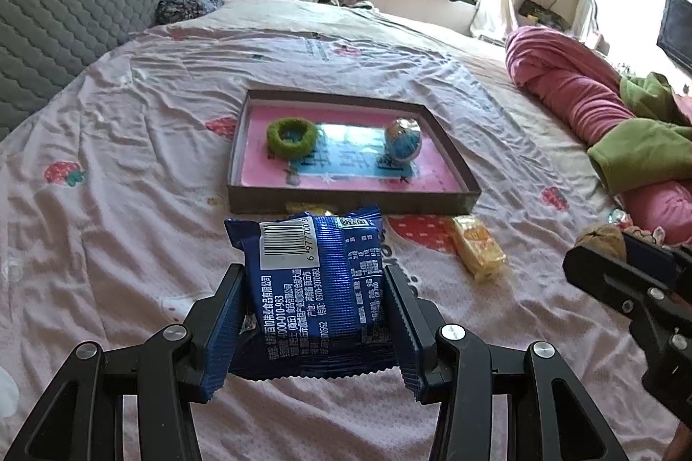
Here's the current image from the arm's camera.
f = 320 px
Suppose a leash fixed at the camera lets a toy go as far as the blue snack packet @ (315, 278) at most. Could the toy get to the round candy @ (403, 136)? No
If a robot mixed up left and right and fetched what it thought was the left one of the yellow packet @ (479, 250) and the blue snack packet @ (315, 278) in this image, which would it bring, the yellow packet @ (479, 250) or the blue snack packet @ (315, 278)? The yellow packet
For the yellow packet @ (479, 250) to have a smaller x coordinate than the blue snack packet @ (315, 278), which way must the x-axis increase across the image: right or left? Left
